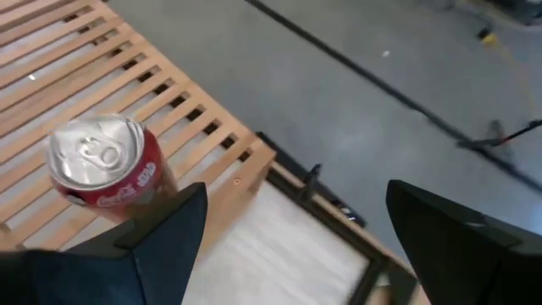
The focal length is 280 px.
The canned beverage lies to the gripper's left.
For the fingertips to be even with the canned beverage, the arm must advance 2 inches.
